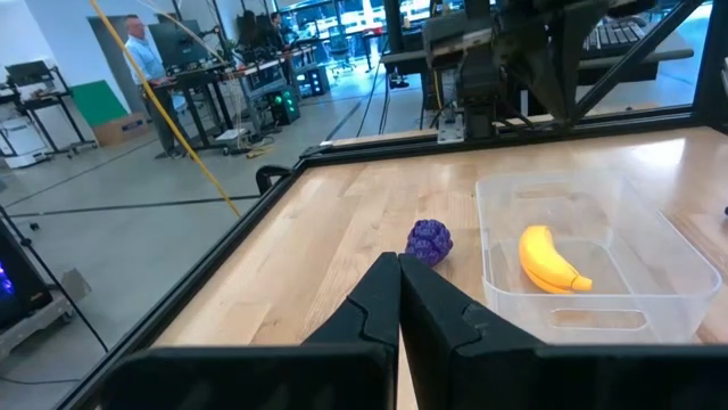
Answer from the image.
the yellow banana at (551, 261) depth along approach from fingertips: 19.4 cm
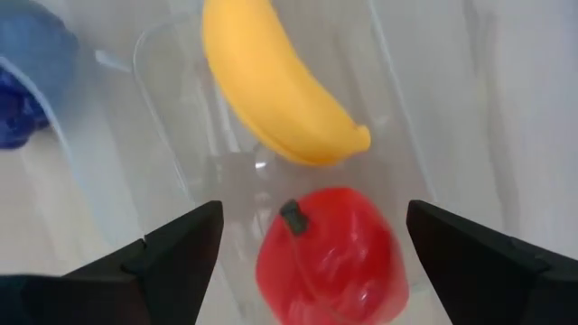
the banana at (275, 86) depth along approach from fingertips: 0.8 cm
